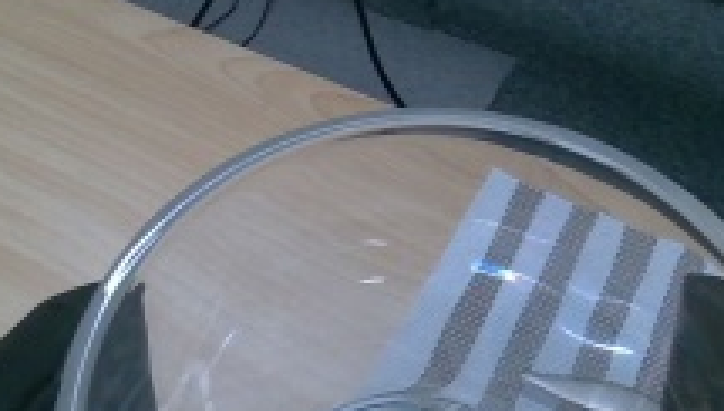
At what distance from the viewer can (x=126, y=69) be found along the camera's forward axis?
0.343 meters

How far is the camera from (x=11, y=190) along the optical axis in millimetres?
295

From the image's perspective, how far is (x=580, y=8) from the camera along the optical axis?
1479 millimetres

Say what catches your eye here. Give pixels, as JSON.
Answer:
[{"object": "clear glass", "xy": [452, 402]}]

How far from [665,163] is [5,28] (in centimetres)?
110.8

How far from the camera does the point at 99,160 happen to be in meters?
0.308

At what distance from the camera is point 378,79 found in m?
1.331

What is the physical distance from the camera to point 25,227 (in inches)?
11.18

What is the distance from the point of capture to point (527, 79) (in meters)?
1.345

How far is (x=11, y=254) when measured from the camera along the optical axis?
0.276 meters

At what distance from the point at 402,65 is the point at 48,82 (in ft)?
3.474

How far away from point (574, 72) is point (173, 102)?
1150mm

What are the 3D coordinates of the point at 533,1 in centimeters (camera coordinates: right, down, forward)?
(33.7, -39.8, 148.7)

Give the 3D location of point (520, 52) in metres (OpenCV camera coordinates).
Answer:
(0.292, -0.281, 1.391)
